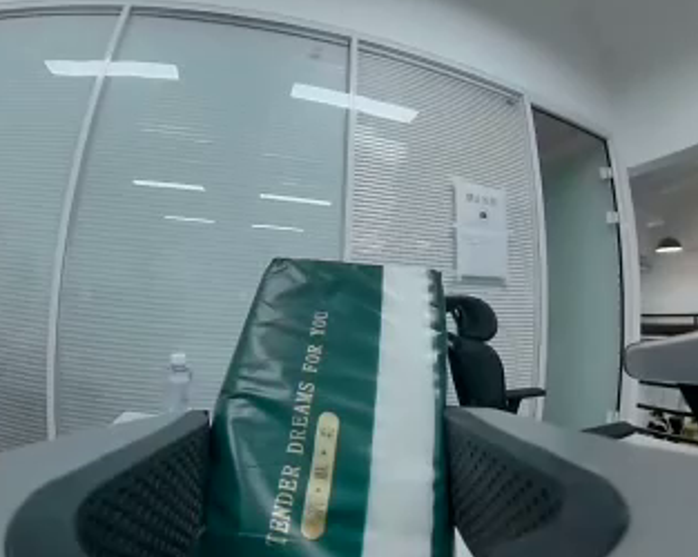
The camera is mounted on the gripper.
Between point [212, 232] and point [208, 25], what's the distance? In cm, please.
About 98.3 cm.
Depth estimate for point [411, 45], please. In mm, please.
About 1529 mm.
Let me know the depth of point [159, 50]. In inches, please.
About 44.7 in.
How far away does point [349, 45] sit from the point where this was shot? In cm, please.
About 141.0 cm.
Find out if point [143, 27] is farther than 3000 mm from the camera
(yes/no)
No.
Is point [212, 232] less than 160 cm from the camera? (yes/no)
Yes.
